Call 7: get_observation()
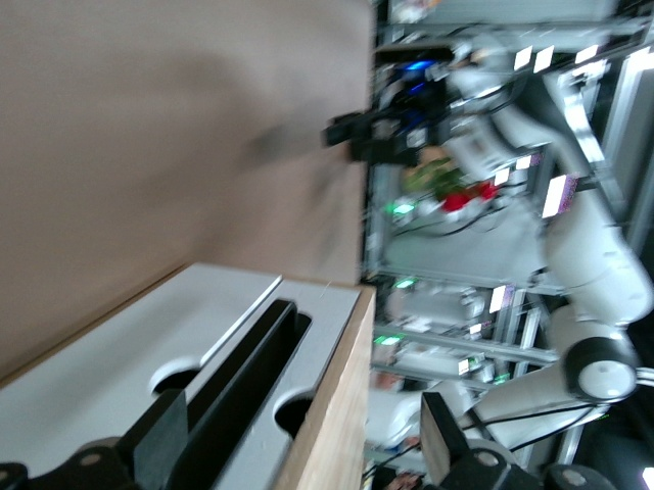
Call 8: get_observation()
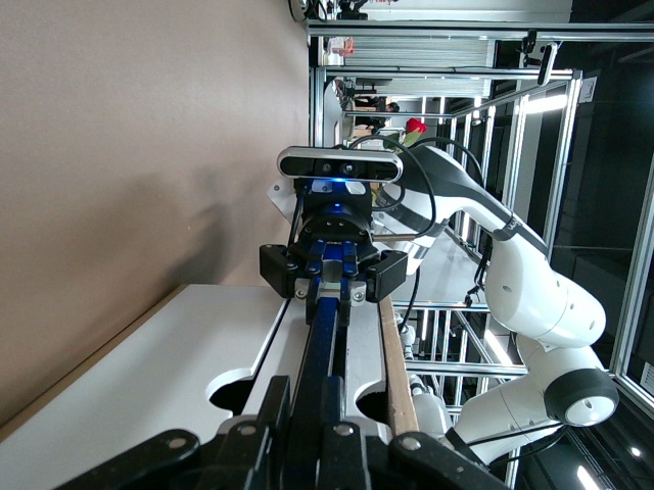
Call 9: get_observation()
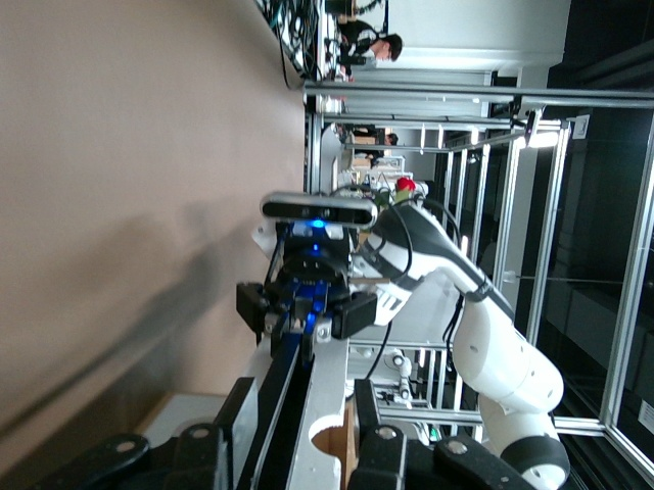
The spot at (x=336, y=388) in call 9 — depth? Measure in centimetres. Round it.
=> Roughly 24 cm.
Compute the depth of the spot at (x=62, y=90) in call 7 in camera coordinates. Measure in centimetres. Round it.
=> Roughly 26 cm.
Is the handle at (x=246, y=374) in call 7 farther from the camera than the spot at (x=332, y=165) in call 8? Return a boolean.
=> False
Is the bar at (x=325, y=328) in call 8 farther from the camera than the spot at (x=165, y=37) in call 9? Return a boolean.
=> False
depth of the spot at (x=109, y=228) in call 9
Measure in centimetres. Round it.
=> Roughly 31 cm.
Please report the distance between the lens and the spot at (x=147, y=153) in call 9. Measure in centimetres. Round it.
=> Roughly 36 cm.
